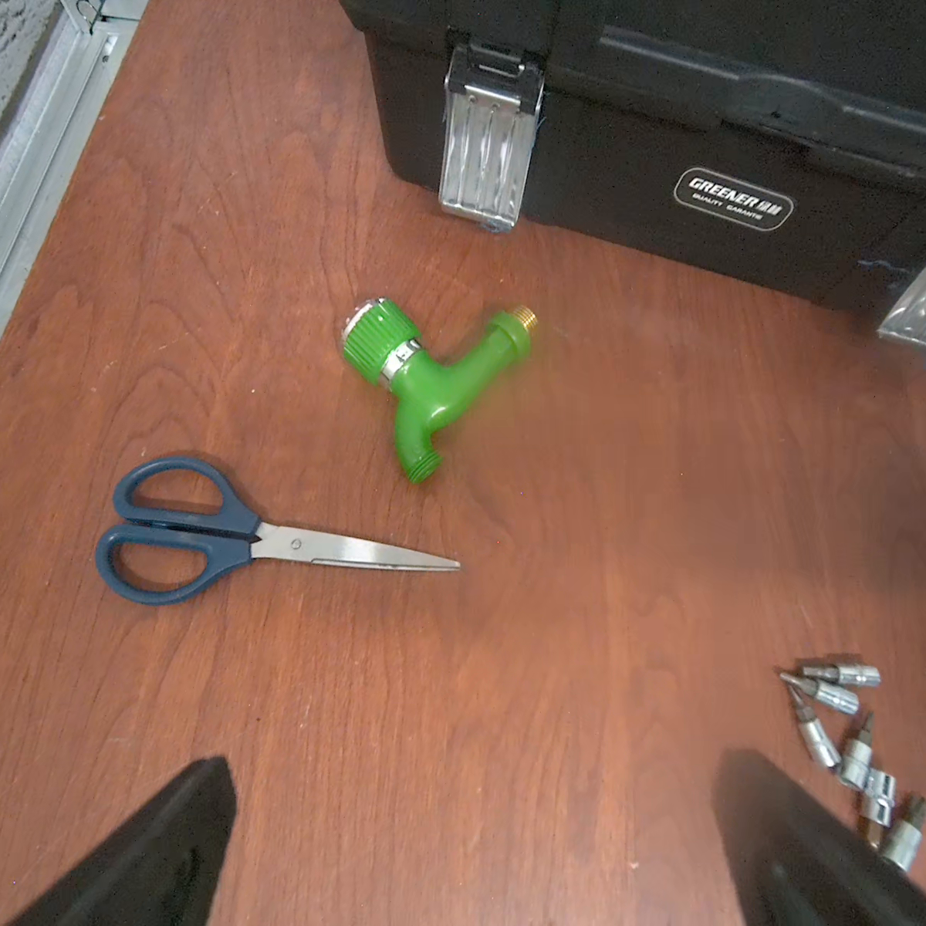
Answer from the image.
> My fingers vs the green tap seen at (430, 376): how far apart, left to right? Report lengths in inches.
Around 1.0 in to the left.
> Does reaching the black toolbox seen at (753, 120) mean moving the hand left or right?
Going by the photo, right.
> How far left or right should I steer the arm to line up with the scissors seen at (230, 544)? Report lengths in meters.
For the scissors seen at (230, 544): 0.117 m to the left.
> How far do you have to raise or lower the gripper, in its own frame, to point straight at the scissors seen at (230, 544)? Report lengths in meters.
The TCP, moving up or down in the gripper frame to center on the scissors seen at (230, 544), needs to go 0.048 m down.
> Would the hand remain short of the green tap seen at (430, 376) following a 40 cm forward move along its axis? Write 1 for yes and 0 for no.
0
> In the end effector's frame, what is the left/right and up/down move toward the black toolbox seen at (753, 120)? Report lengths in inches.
The alignment correction needed for the black toolbox seen at (753, 120) in the gripper frame is 4.8 in to the right and 4.6 in up.
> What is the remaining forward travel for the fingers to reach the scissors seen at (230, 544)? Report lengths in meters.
0.143 m in the pointing direction.
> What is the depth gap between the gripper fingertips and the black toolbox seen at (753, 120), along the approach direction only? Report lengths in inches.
About 8.2 in along the axis.
